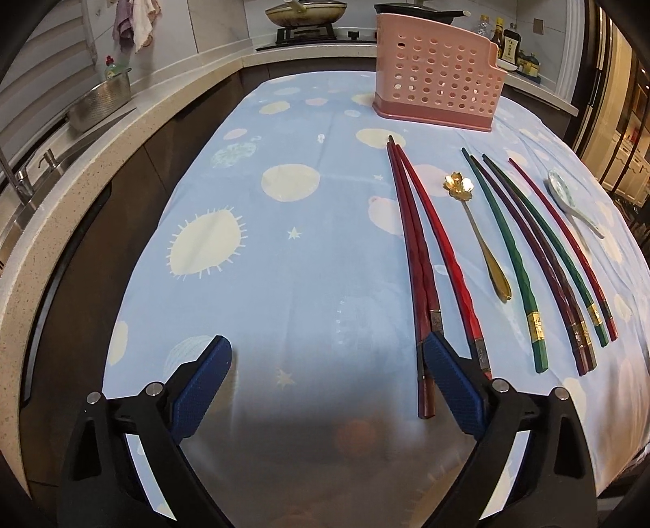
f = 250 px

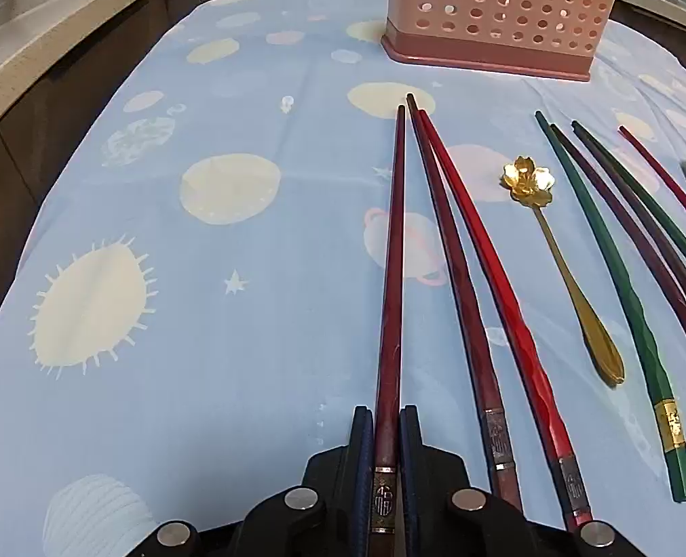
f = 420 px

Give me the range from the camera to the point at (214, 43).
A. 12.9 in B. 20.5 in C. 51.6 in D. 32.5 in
A.
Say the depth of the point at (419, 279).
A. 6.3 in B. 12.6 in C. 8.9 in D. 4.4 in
A.
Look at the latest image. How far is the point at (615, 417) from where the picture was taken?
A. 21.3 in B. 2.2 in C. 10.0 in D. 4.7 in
D.
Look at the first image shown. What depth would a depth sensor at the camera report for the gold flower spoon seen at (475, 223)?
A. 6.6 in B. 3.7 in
A.
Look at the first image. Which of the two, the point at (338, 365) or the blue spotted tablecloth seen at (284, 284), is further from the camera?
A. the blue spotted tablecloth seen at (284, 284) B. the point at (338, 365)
A.
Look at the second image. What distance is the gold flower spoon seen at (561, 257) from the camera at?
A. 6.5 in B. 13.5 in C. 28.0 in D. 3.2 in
A.
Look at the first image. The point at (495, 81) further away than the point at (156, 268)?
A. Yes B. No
A.
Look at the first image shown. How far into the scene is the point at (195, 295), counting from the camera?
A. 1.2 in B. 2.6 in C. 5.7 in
C.
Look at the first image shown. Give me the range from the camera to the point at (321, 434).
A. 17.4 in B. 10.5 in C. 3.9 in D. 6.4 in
C.
